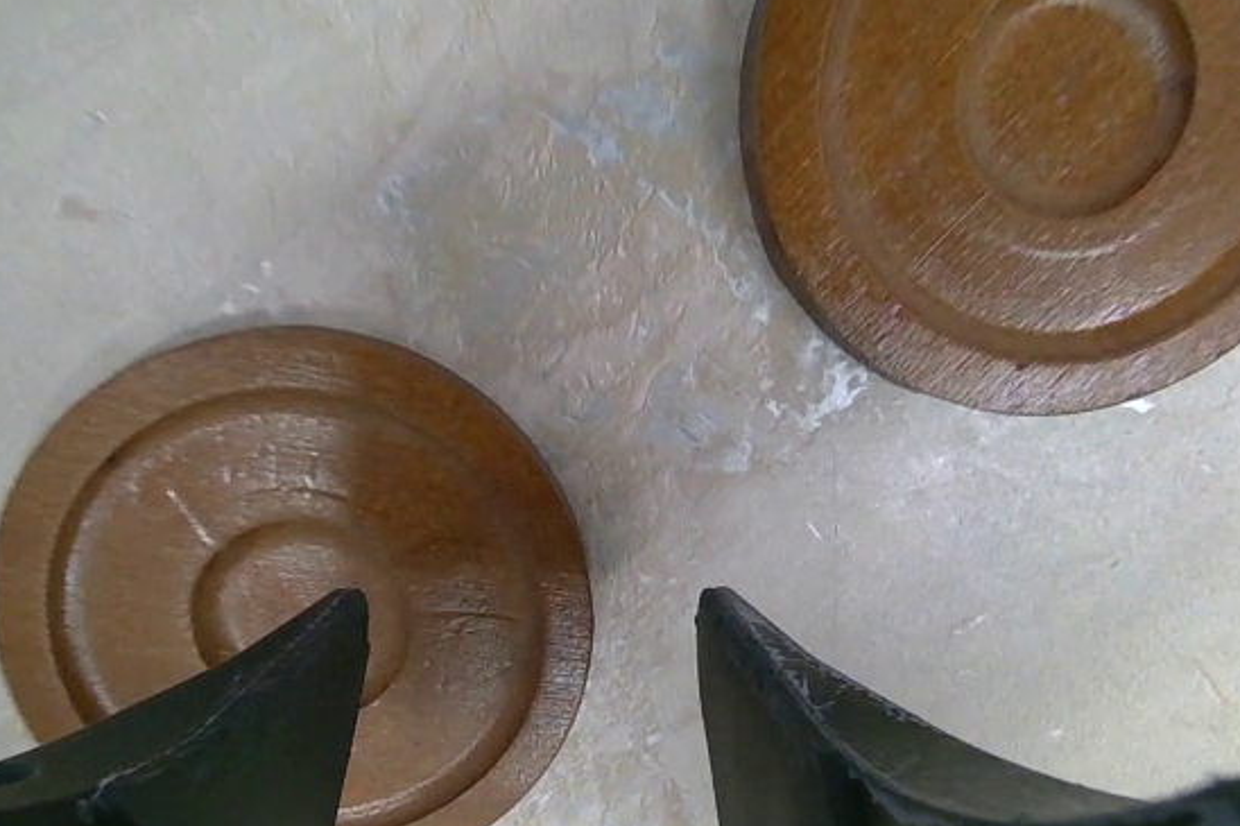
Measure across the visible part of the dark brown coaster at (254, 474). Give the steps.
Physical size ~ 11.2 cm
Edge pixels: (34, 455), (576, 711)
Size in the image = sqrt((576 - 34)**2 + (711 - 455)**2) = 599 px
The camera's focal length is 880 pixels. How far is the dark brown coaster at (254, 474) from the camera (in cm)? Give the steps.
Depth = focal length * physical size / size in the image = 880 * 11.2 / 599 = 16.5 cm
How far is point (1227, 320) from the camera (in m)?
0.158
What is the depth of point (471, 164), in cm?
15.2
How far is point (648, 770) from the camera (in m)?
0.185
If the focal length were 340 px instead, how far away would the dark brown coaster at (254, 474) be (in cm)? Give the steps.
Depth = focal length * physical size / size in the image = 340 * 11.2 / 599 = 6.4 cm
